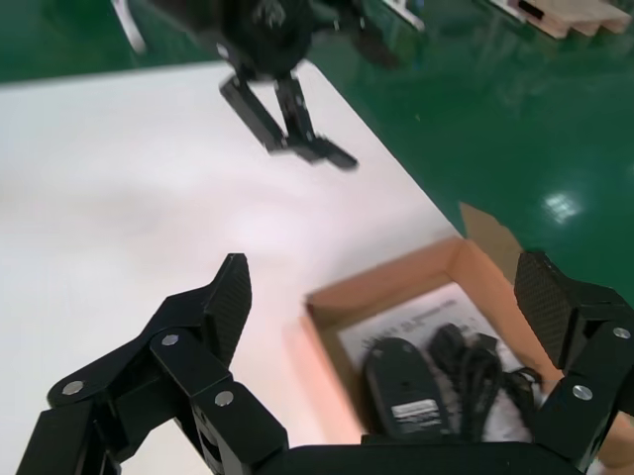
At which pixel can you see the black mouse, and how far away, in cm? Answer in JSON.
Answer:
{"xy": [402, 384], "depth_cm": 33.8}

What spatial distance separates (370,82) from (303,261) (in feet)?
6.60

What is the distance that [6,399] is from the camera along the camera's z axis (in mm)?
345

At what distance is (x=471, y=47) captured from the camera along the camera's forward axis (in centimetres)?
266.9

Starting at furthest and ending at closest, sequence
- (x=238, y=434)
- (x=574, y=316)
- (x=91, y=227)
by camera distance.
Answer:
1. (x=91, y=227)
2. (x=574, y=316)
3. (x=238, y=434)

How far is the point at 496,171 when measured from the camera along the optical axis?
1876mm

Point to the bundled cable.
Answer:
[476,380]

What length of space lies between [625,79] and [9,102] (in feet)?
10.45

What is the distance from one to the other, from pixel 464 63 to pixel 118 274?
2.58 metres

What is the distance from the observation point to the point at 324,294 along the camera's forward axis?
0.38 m

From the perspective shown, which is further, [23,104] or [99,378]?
[23,104]

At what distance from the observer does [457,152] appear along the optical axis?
6.371ft

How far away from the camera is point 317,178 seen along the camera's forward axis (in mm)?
539

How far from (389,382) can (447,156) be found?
1.74m

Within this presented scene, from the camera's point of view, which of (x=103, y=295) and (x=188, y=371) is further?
(x=103, y=295)

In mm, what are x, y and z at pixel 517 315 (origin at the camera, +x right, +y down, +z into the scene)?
(186, 72, 383)

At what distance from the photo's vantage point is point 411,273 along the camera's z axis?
427 millimetres

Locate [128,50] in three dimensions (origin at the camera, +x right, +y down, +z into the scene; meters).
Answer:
(-0.899, -0.897, 2.158)

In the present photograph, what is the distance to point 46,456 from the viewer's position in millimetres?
78
